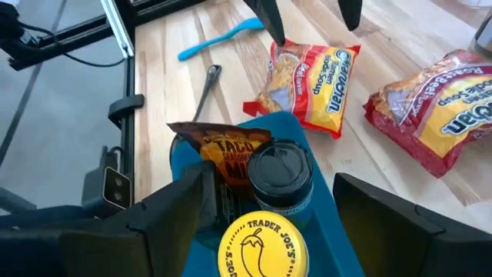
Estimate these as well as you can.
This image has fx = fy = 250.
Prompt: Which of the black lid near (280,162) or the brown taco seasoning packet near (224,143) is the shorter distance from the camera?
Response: the black lid

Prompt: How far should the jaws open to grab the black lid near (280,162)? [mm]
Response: about 41mm

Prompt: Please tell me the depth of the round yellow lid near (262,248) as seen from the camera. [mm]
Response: about 134mm

